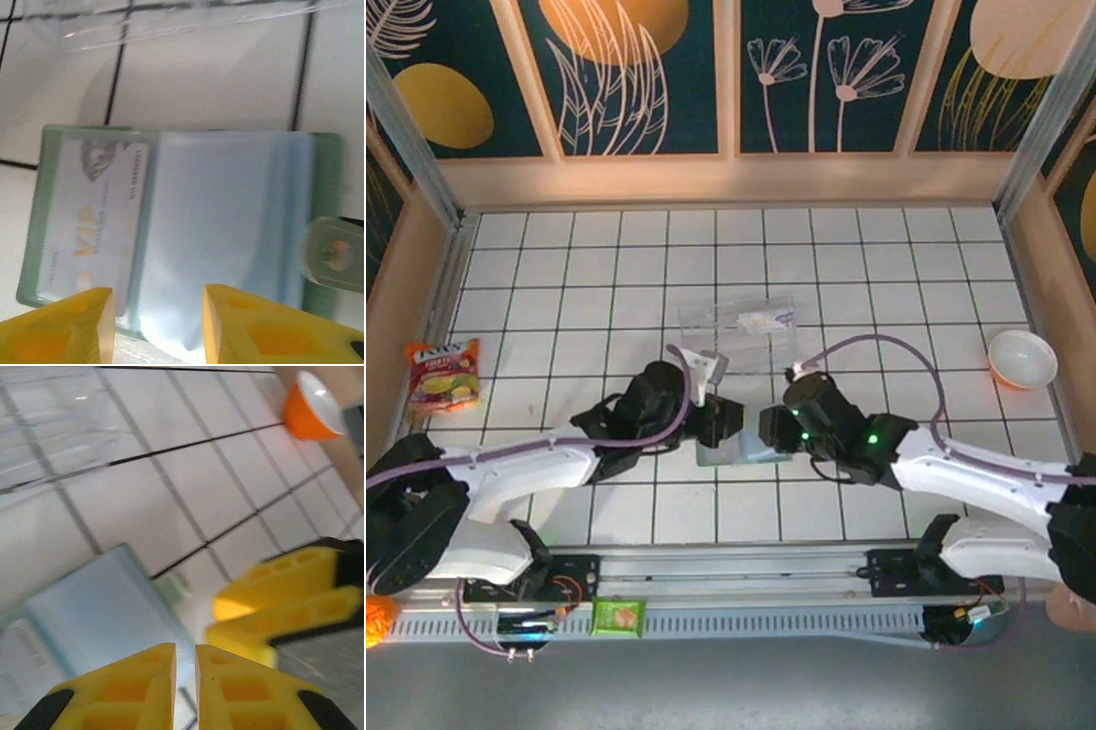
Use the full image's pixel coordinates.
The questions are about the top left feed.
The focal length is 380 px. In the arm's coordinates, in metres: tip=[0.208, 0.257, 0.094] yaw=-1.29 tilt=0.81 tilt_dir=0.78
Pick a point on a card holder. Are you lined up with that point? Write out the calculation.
Card holder: pixel (225, 221)
Where the gripper would land, going straight down: (233, 284)
Error right in the picture ~ -0.003 m
Error up in the picture ~ 0.027 m
Picture right, in the arm's axes = (cos(yaw), sin(yaw)) = (cos(-1.29), sin(-1.29)) = (0.277, -0.961)
Picture up, in the arm's axes = (-sin(yaw), cos(yaw)) = (0.961, 0.277)
Move = error right * picture right + error up * picture up = -0.003 * (0.277, -0.961) + 0.027 * (0.961, 0.277) = (0.025, 0.010) m
Target = tip + move = (0.208, 0.257) + (0.025, 0.010) = (0.233, 0.267) m
Distance to move = sqrt(0.025**2 + 0.010**2) = 0.027 m
Lined up (within 0.02 m)? 0.027 >= 0.02, so no
